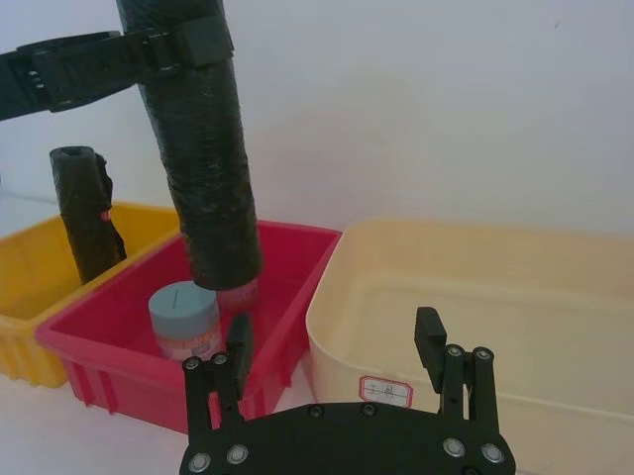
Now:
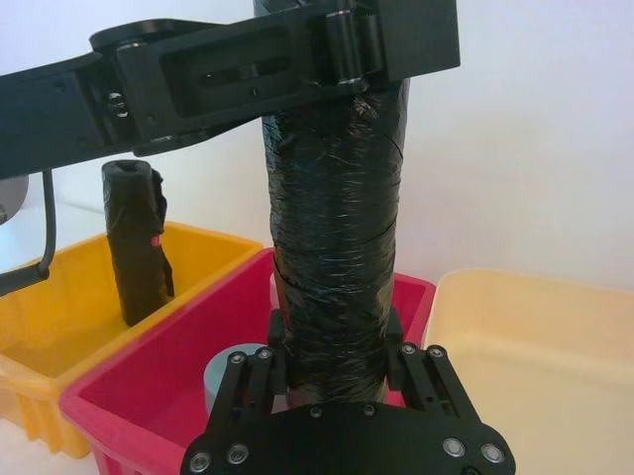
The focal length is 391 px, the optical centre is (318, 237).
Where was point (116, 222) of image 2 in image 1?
[67, 200]
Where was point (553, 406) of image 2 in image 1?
hidden
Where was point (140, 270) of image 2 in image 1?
[93, 241]
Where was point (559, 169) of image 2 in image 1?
[438, 132]
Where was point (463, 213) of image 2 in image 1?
[369, 174]
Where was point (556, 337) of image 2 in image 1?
[444, 268]
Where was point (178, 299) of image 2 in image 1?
[128, 259]
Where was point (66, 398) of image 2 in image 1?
[40, 332]
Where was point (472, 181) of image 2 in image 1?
[373, 147]
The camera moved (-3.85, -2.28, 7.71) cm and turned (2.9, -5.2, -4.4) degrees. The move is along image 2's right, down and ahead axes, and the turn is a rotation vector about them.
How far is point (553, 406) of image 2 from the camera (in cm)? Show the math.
In image 1: hidden, so can't triangulate
Depth by eye ≈ 31.6 cm
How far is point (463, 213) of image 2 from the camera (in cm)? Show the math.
In image 1: (369, 174)
Lens distortion: small
With the camera's turn undone = (369, 174) rotated by (-2.9, 5.2, 4.4) degrees = (409, 199)
Disparity in x = 409 - 463 = -54 px
Pixels from centre = 409 - 318 = 91 px
Depth = (focal length × move right - pixels from centre × move ahead) / disparity = (391 × (-3.85) - 91 × 7.71) / (-54) = (-1505.35 - 701.61) / (-54) = -2206.96 / (-54) = 40.9 cm
